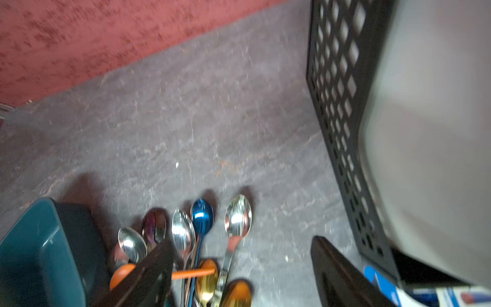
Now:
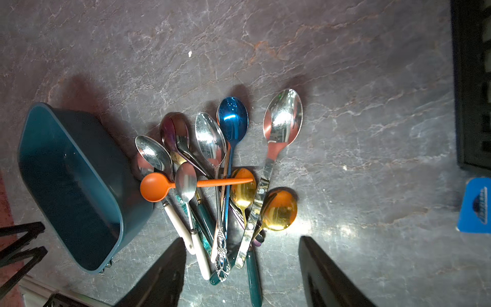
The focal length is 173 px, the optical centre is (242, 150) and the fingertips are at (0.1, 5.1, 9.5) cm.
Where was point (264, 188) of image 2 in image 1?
[223, 279]
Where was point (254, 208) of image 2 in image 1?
[214, 301]
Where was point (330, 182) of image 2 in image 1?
[277, 272]
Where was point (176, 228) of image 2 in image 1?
out of view
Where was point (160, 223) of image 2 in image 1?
out of view
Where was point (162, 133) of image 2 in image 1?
[143, 225]
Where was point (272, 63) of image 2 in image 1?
[232, 175]
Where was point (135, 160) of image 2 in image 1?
[113, 251]
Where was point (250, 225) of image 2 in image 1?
out of view
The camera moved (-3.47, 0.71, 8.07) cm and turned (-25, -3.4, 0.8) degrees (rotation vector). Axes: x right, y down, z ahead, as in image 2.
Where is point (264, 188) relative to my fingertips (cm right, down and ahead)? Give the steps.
Same point in image 1: (223, 279)
Lens distortion: small
Without the rotation = (223, 279) rotated by (25, 3.4, -0.8) degrees = (237, 186)
Shift in x = 237 - 264 = -27 px
Pixels from centre = 237 - 242 = -5 px
Depth = (focal length * move right - pixels from centre * move ahead) / shift = (173 * (-3.47) - (-5) * 8.07) / (-27) = (-600.31 - (-40.35)) / (-27) = -559.96 / (-27) = 20.7 cm
Right of the camera: about 2.6 cm
Down from the camera: about 4.3 cm
From the fingertips = (right, down, depth) - fingertips = (2.6, 4.3, 20.7) - (0.1, 5.1, 9.5) = (2.5, -0.8, 11.2) cm
If I closed now, would that point be between the fingertips? no
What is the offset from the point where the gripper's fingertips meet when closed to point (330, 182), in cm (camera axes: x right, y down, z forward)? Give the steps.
Same point in image 1: (277, 272)
Lens distortion: small
Without the rotation = (277, 272) rotated by (25, 3.4, -0.8) degrees = (282, 181)
Shift in x = 282 - 330 = -48 px
Pixels from centre = 282 - 242 = 40 px
Depth = (focal length * move right - pixels from centre * move ahead) / shift = (173 * (-3.47) - 40 * 8.07) / (-48) = (-600.31 - 322.8) / (-48) = -923.11 / (-48) = 19.2 cm
Right of the camera: about 9.8 cm
Down from the camera: about 3.3 cm
From the fingertips = (right, down, depth) - fingertips = (9.8, 3.3, 19.2) - (0.1, 5.1, 9.5) = (9.7, -1.8, 9.7) cm
If I closed now, would that point be between the fingertips? no
